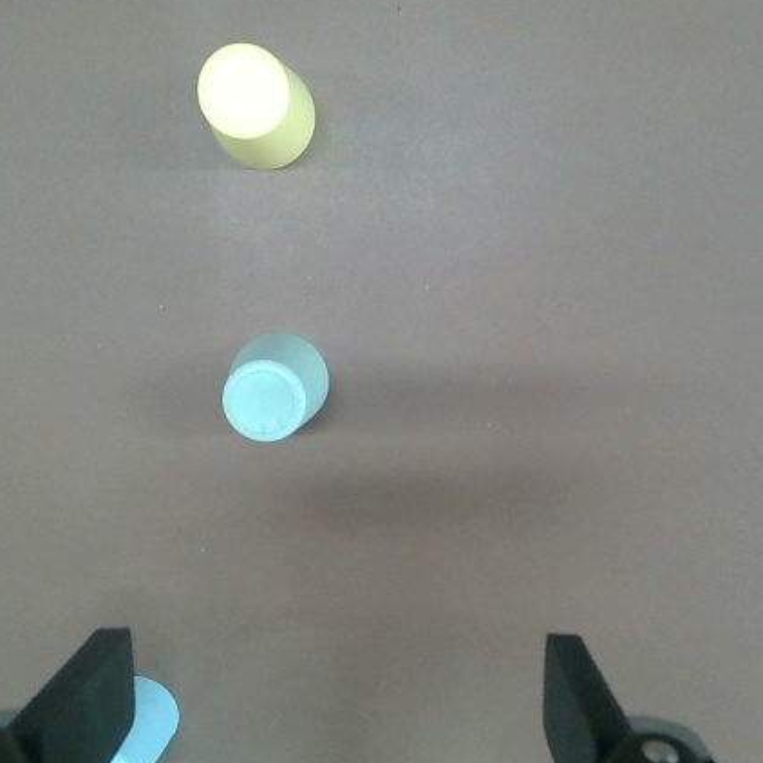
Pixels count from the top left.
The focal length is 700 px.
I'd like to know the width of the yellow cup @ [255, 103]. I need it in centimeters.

I'd estimate 6 cm.

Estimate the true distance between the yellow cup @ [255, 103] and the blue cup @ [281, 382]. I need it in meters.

Close to 0.18 m.

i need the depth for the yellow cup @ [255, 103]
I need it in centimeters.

Looks like 43 cm.

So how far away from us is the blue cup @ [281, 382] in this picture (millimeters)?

I'd say 466 mm.

